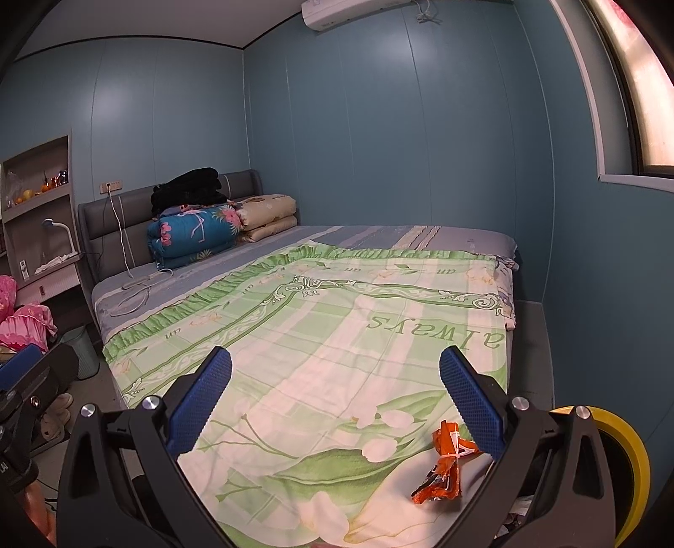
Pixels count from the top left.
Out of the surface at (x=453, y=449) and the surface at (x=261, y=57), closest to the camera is the surface at (x=453, y=449).
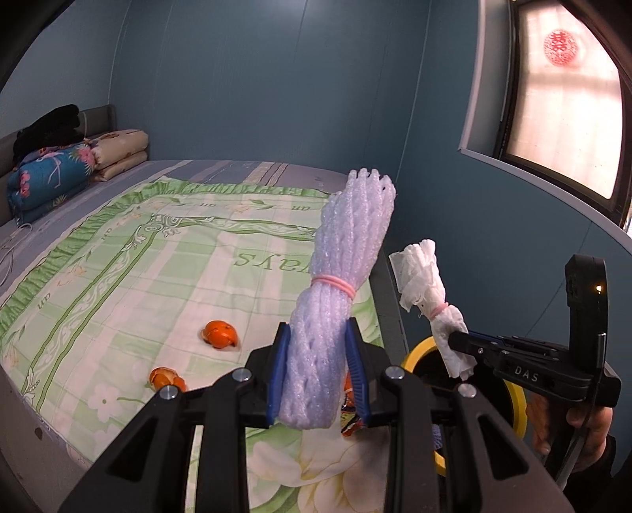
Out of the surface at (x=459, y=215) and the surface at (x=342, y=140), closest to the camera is the surface at (x=459, y=215).
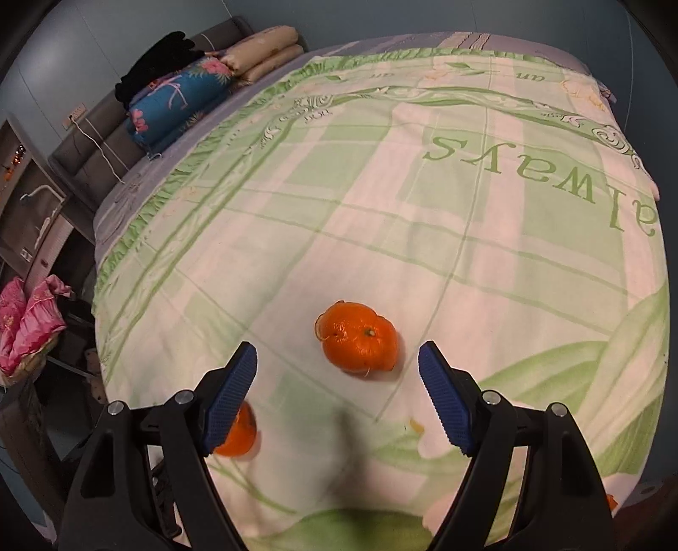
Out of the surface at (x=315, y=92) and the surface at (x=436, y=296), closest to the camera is the surface at (x=436, y=296).
